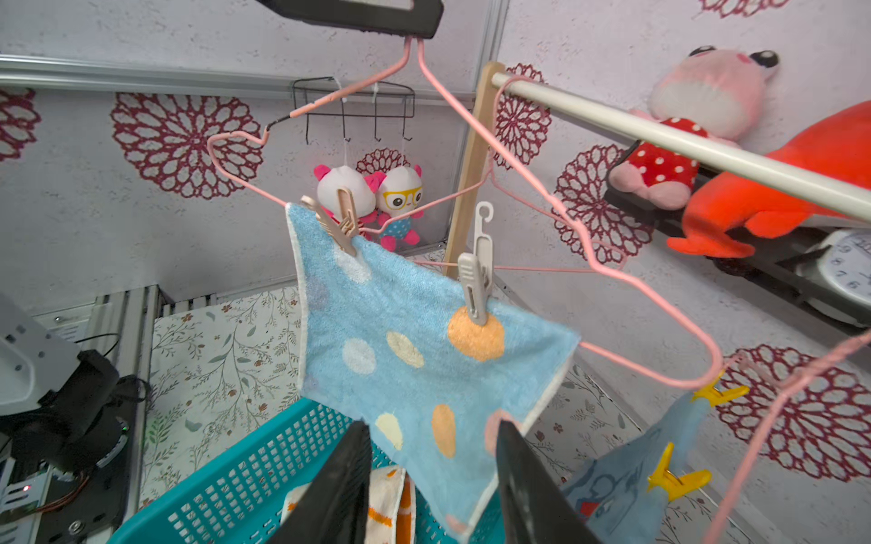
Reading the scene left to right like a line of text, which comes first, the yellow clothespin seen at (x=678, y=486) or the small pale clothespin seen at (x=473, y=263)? The small pale clothespin.
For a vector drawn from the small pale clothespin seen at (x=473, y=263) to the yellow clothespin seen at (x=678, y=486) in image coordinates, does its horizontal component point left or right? Right.
